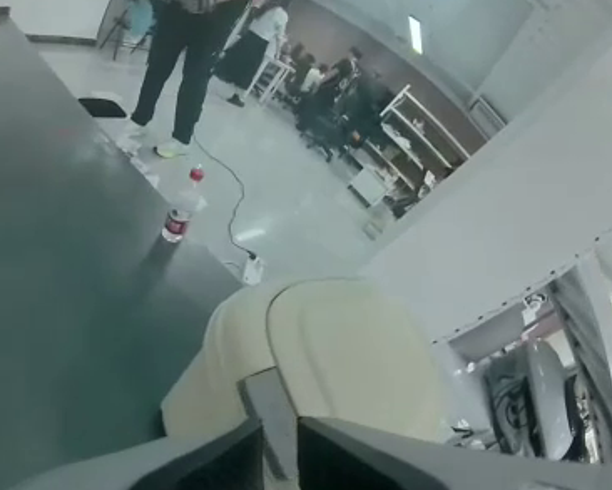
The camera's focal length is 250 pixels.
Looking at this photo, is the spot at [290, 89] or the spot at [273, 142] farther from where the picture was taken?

spot at [290, 89]

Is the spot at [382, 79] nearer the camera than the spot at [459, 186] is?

nope

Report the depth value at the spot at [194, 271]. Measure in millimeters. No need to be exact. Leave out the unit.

617

